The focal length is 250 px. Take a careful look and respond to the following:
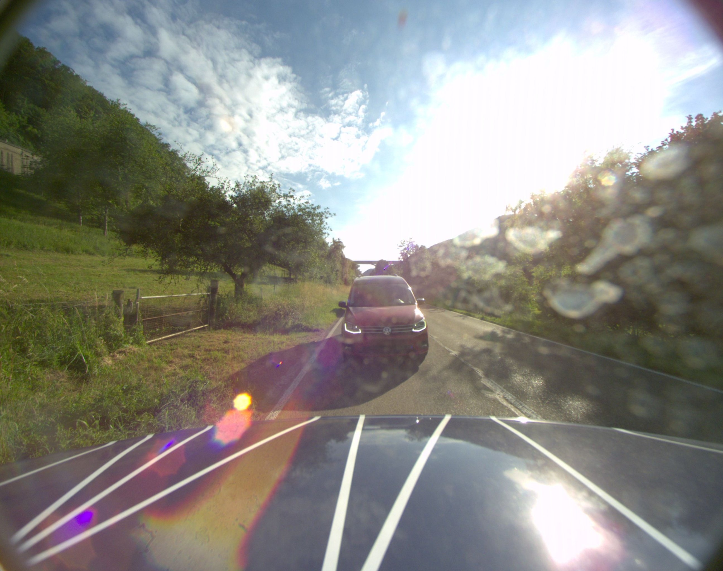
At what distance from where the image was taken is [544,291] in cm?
1270

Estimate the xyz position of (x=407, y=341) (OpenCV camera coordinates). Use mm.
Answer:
(832, 1002, 4751)

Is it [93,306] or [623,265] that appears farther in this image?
[93,306]

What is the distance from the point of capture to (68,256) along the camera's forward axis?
21272mm

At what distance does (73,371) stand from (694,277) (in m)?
12.8

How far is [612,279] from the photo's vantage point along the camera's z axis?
9101 millimetres

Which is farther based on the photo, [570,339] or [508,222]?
[508,222]

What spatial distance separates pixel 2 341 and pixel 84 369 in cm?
94

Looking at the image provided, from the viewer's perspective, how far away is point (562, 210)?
1293cm

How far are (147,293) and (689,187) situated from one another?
22.5 m

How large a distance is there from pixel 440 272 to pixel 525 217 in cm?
910

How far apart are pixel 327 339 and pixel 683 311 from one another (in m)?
11.2

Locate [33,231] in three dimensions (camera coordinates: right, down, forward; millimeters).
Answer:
(-27675, -4779, 21303)

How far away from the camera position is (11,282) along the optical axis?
38.4 feet

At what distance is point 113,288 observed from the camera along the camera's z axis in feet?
46.8

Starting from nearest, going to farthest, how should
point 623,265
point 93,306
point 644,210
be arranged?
point 644,210 < point 623,265 < point 93,306

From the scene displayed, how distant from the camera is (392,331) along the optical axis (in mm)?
4798

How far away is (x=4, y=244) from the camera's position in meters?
18.0

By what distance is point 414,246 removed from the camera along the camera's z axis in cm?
5977

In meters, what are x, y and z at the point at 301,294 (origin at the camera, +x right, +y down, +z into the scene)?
(-4.75, 0.50, 19.55)

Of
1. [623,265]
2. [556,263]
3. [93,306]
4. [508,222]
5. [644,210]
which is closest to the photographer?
[644,210]

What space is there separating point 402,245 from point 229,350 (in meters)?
56.8

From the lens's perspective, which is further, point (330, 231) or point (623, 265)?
point (330, 231)
